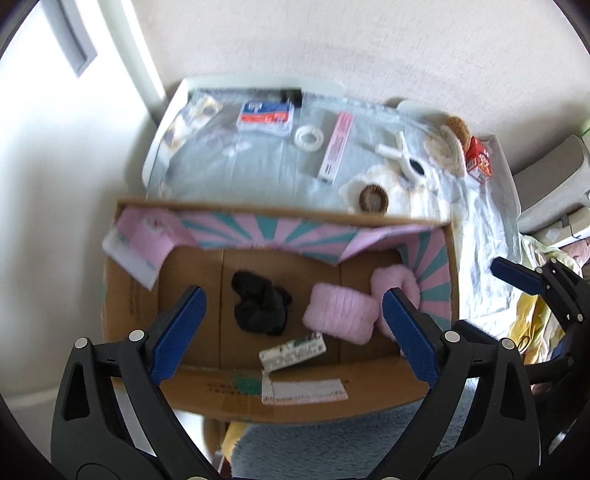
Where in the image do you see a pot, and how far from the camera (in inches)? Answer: There isn't a pot in this view.
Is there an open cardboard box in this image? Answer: yep
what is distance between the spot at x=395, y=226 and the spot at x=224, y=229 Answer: around 6.3 in
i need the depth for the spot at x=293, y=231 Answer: around 8.3 in
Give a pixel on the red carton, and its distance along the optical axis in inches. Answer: x=478, y=163, 11.8 in
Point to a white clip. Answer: x=404, y=157
